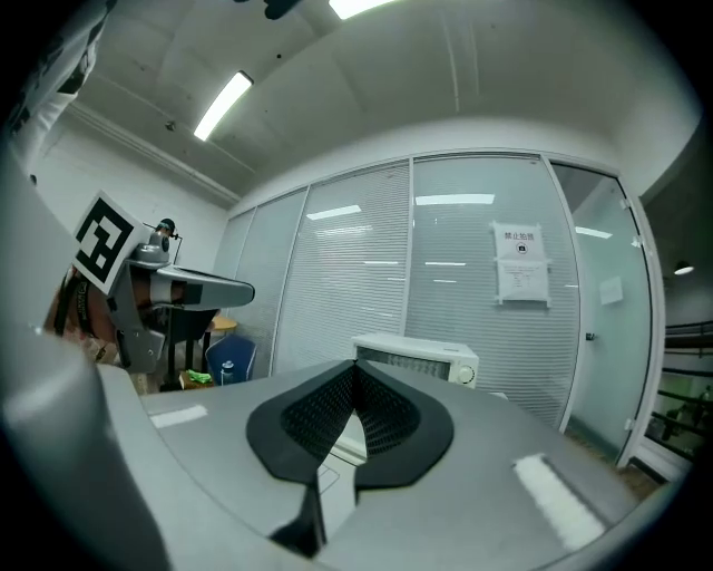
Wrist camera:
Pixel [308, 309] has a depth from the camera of 127.9 cm.
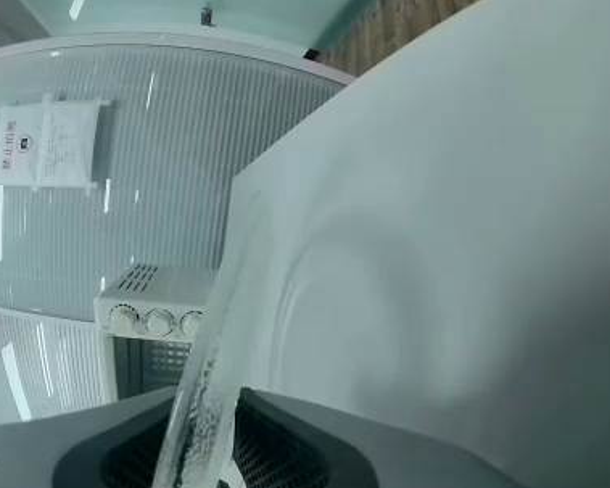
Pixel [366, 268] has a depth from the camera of 16.5 cm.
